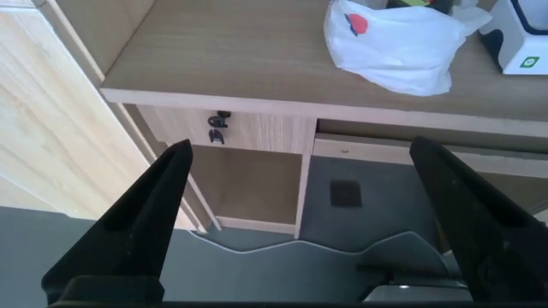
**What's the z-distance of the spot at pixel column 68, row 36 from the camera?
A. 36.4 cm
B. 59.2 cm
C. 96.3 cm**
A.

**How far back from the lens is the spot at pixel column 128, row 209?
A. 4.3 cm
B. 9.0 cm**
B.

**How far into the scene is the spot at pixel column 201, row 33, counting from the camera?
A. 28.9 cm
B. 48.1 cm**
B.

